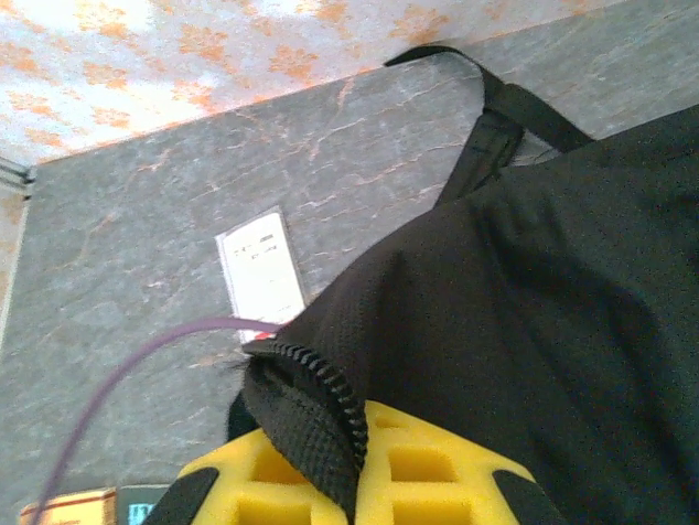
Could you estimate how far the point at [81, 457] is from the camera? 52.0 centimeters
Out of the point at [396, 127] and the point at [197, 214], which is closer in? The point at [396, 127]
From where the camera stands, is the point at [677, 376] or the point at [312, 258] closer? The point at [677, 376]
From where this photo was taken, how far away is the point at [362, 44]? 44.3 centimeters
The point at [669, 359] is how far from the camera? 22.6 centimeters
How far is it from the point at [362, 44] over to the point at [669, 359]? 38.6 centimeters
